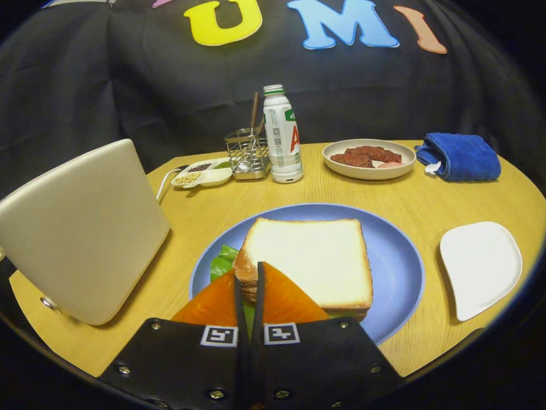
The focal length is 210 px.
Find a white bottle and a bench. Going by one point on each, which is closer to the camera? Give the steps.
White bottle: at (282, 135), depth ≈ 36.5 cm
Bench: at (427, 203), depth ≈ 24.0 cm
Depths: 24.0 < 36.5
Closer: bench
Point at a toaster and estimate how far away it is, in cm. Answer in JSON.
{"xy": [81, 238], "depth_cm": 13.9}
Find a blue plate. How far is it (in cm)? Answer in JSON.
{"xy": [399, 264], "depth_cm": 14.9}
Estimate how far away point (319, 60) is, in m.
0.550
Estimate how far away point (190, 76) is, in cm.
68.1
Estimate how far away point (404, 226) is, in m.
0.216
